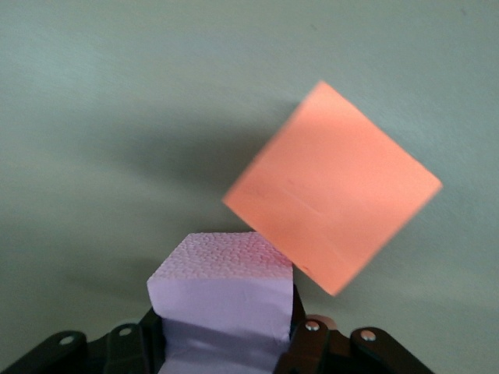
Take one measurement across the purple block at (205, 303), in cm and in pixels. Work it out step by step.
Actual span ~ 5.5 cm
Edges: (152, 304), (292, 302)
Span in pixels = sqrt((292 - 152)**2 + (304 - 302)**2) = 140 px
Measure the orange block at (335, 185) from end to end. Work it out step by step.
Actual span ~ 5.7 cm
Edges: (280, 250), (382, 132)
Span in pixels = sqrt((382 - 280)**2 + (250 - 132)**2) = 156 px
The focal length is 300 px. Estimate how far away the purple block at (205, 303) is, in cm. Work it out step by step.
Depth = focal length * actual span / span in pixels = 300 * 5.5 / 140 = 11.8 cm
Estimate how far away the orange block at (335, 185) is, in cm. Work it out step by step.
Depth = focal length * actual span / span in pixels = 300 * 5.7 / 156 = 11.0 cm
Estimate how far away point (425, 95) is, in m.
0.16
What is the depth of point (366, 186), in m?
0.11
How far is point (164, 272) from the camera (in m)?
0.12
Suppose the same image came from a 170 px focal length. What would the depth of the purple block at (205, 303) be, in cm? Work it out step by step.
Depth = focal length * actual span / span in pixels = 170 * 5.5 / 140 = 6.7 cm
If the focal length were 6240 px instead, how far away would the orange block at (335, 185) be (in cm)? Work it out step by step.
Depth = focal length * actual span / span in pixels = 6240 * 5.7 / 156 = 228.0 cm
